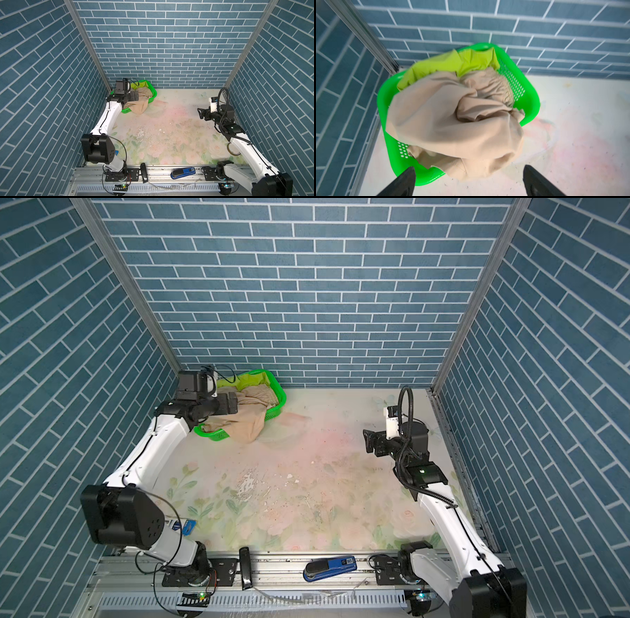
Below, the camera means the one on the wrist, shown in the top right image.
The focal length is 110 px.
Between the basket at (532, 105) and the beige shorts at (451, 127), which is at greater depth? basket
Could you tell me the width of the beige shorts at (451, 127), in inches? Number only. 12.0
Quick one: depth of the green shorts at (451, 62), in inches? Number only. 12.3
